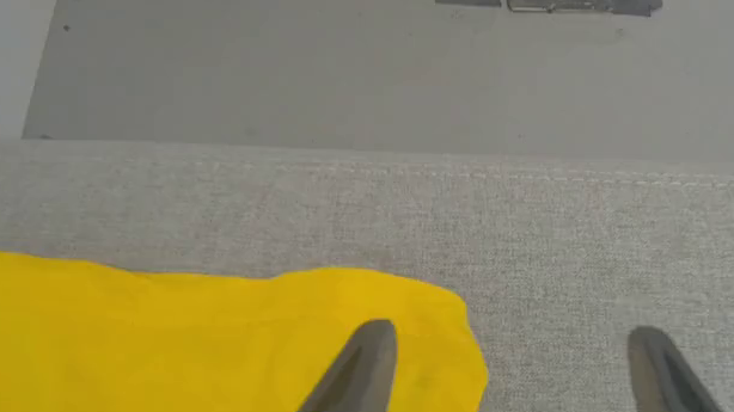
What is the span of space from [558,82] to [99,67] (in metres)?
0.505

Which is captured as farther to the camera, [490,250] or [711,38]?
[711,38]

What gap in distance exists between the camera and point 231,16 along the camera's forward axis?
741 mm

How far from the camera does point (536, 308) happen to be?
0.650ft

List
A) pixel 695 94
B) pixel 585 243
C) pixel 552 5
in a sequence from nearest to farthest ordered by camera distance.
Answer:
1. pixel 585 243
2. pixel 695 94
3. pixel 552 5

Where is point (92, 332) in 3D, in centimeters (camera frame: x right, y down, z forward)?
(-8.9, 4.3, 21.3)

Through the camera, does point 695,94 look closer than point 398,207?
No

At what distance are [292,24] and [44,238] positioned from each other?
53.3 cm

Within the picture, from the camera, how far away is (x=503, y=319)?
197mm

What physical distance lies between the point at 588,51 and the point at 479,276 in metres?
0.537

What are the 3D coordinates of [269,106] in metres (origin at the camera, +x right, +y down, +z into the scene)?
(-0.098, -0.103, 0.681)

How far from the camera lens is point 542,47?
26.35 inches

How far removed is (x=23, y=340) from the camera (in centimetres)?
21.5

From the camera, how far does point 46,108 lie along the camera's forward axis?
717mm

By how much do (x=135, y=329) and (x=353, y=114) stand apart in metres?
0.476

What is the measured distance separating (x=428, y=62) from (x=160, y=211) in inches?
19.50

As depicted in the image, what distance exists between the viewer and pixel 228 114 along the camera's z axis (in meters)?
0.682

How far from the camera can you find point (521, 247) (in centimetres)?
21.3

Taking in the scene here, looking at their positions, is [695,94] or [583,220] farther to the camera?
[695,94]

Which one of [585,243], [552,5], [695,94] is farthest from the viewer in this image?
[552,5]

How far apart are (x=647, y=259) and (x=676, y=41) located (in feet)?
1.822

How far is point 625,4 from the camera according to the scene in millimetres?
681

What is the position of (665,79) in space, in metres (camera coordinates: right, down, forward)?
(0.334, -0.146, 0.634)
